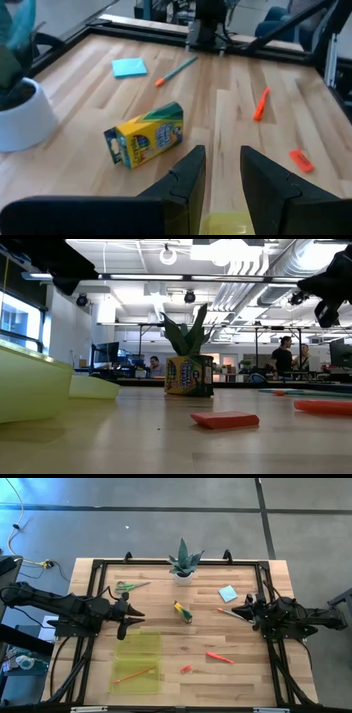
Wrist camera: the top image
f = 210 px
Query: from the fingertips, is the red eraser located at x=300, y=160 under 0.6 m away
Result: Yes
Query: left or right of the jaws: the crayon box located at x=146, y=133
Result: Left
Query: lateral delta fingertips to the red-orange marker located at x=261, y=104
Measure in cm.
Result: 11.4 cm to the right
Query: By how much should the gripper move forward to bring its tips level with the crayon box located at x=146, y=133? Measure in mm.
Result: 184 mm
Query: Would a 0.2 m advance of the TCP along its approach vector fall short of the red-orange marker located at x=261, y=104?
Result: Yes
